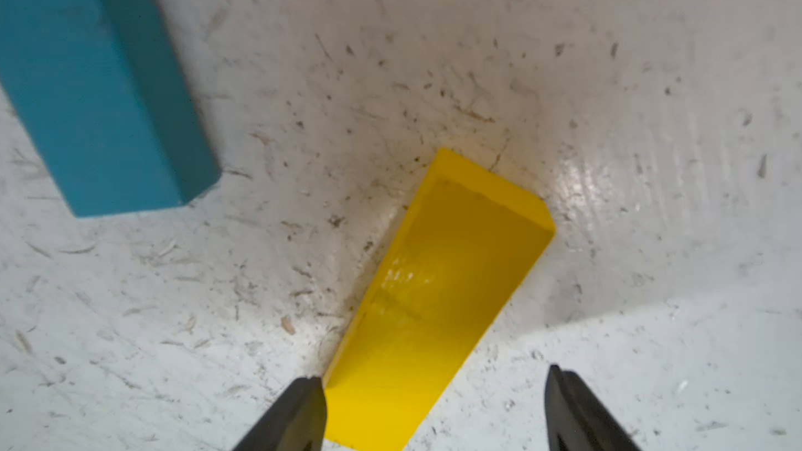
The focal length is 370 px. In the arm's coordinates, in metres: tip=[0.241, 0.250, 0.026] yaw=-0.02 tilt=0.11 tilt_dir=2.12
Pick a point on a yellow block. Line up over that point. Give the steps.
Yellow block: pixel (477, 229)
Where the gripper would land: (424, 377)
Gap right in the image ≈ 0.011 m
Gap up in the image ≈ 0.044 m
Image right, in the arm's axes = (cos(yaw), sin(yaw)) = (cos(-0.02), sin(-0.02)) = (1.000, -0.020)
Image up, in the arm's axes = (-sin(yaw), cos(yaw)) = (0.020, 1.000)
Move = gap right × image right + gap up × image up = 0.011 × (1.000, -0.020) + 0.044 × (0.020, 1.000) = (0.012, 0.044) m
New position = tip + move = (0.241, 0.250) + (0.012, 0.044) = (0.253, 0.294) m
Length of the move = √(0.012² + 0.044²) = 0.046 m
Lined up before the move (within 0.02 m)? 0.046 ≥ 0.02, so no
